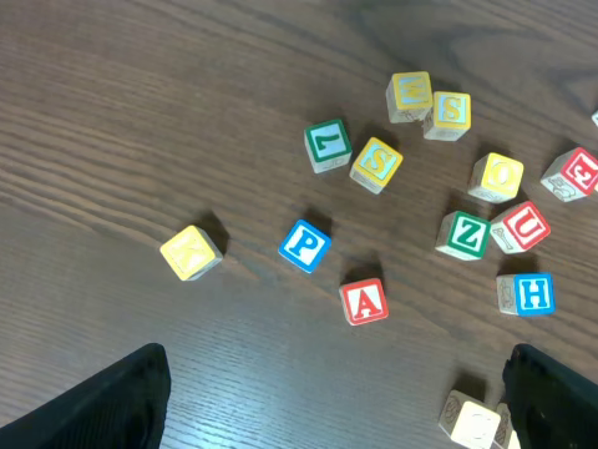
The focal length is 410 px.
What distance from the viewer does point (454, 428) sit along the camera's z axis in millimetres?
283

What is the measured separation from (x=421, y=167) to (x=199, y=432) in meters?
0.276

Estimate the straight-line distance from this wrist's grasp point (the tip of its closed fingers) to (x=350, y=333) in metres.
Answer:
0.237

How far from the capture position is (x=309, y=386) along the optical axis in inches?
12.53

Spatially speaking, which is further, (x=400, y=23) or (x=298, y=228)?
(x=400, y=23)

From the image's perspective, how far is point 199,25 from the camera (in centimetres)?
36.2

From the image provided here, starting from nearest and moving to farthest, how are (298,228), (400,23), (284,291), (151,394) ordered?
(151,394)
(298,228)
(284,291)
(400,23)

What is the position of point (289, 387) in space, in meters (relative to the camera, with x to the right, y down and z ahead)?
(-0.007, 0.127, 0.318)

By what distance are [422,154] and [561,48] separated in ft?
0.560

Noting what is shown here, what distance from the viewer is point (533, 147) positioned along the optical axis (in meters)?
0.340

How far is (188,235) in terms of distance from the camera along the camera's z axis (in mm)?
305

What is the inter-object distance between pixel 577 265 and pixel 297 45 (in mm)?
309

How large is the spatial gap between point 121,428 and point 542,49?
16.73 inches

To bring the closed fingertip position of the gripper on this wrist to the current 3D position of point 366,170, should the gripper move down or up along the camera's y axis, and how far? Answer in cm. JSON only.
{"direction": "up", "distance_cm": 7.6}

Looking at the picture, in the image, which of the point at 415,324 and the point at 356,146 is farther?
the point at 356,146

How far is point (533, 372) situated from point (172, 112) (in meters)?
0.338

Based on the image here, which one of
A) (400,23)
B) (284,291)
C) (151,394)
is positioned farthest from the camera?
(400,23)

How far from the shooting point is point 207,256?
0.303m

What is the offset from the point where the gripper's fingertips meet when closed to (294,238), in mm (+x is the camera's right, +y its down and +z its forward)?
(-10, -23, 208)

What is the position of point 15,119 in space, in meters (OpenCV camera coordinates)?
(-0.234, -0.087, 0.353)

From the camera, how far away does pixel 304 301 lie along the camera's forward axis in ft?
1.073

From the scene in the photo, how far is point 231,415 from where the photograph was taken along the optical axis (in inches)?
12.47

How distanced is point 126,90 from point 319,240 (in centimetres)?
21.1

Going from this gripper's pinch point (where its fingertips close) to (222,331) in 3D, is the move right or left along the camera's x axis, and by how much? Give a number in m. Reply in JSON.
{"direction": "left", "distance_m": 0.067}

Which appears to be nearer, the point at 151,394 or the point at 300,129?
the point at 151,394

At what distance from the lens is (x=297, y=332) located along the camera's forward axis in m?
0.324

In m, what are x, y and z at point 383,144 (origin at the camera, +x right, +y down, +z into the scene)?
(0.066, -0.063, 0.312)
